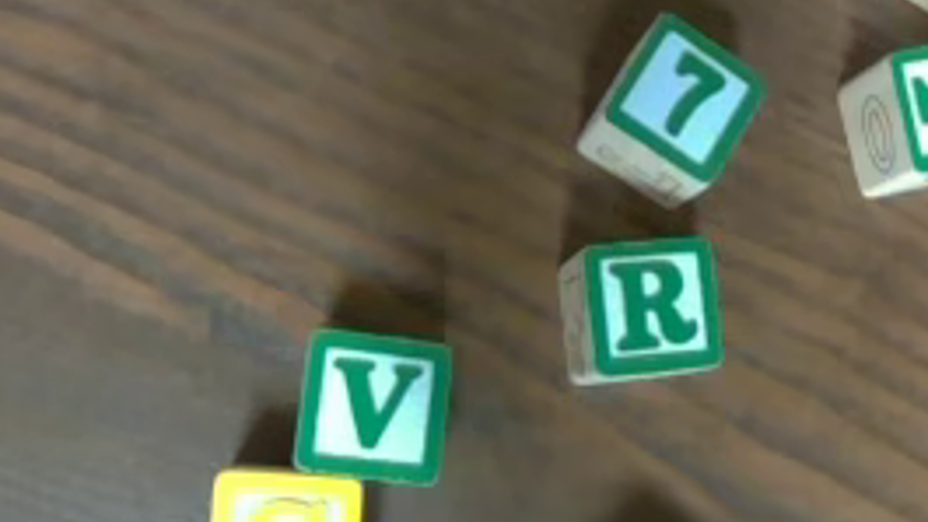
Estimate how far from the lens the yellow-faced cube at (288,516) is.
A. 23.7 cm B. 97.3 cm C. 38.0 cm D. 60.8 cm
A

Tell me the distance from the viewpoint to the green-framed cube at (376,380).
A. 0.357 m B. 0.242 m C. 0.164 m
B

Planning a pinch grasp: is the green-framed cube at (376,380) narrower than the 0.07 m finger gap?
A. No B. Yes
B

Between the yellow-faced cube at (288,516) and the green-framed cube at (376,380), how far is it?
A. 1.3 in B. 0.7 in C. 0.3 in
A

